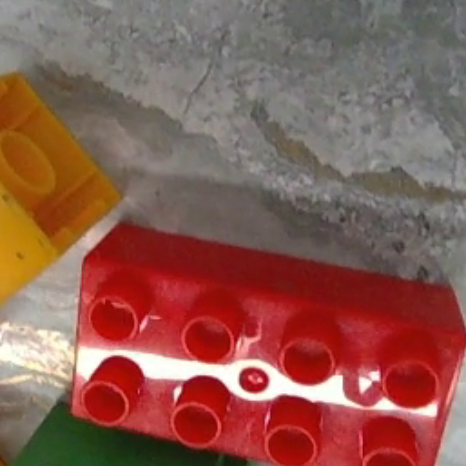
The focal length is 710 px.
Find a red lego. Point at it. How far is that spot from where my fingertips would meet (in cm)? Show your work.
Where the fingertips would meet: at (208, 448), depth ≈ 9.3 cm
Red lego: at (247, 352), depth ≈ 11.9 cm
Ahead = object depth - fingertip depth = 11.9 - 9.3 = 2.6 cm
Right of the fingertips ≈ 0.7 cm
Down from the fingertips ≈ -0.7 cm
Total distance = √(ahead² + right² + down²) = √(2.6² + 0.7² + (-0.7)²) = 2.8 cm
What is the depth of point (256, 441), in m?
0.121
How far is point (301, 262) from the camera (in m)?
0.130
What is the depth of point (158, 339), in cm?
12.1
